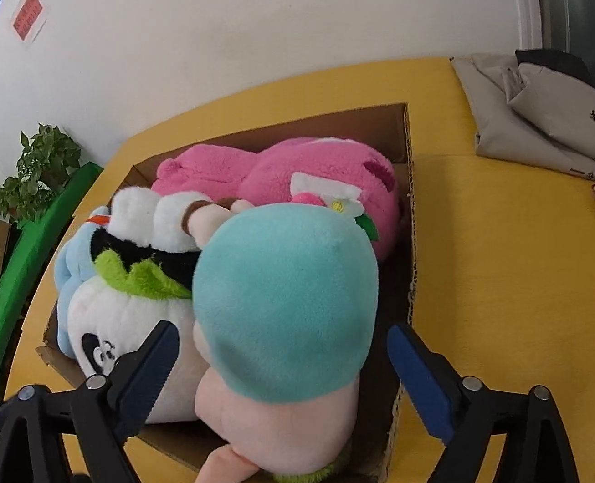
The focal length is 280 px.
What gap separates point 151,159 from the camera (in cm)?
40.6

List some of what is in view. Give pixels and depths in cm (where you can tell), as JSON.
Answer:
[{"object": "light blue plush toy", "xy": [69, 268], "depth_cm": 27.4}, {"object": "folded grey cloth bag", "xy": [538, 123]}, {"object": "fluffy pink plush bear", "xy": [301, 173]}, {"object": "teal-hooded pink plush toy", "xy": [283, 323], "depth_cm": 12.5}, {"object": "open brown cardboard box", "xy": [404, 168]}, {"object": "yellow wooden counter", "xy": [506, 296], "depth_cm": 20.0}]

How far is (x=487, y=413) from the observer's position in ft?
0.17

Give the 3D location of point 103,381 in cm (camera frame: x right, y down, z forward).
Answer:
(-5.9, 4.3, 6.2)

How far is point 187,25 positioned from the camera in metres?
0.53

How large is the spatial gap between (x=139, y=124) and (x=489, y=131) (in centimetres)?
103.6

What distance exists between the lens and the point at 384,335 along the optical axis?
21.9 centimetres

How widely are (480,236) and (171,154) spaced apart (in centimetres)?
43.0

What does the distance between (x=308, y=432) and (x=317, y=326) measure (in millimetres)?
66

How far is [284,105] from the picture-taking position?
54.3cm

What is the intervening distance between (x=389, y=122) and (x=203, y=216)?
0.24m

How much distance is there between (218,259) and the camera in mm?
135

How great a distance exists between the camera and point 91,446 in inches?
1.48

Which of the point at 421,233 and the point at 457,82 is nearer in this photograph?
the point at 421,233

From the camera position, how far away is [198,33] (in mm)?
553

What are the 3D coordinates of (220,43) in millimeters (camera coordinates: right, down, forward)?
(-194, -521, 578)

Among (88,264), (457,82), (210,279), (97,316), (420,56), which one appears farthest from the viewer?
(420,56)

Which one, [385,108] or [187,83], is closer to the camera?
[385,108]
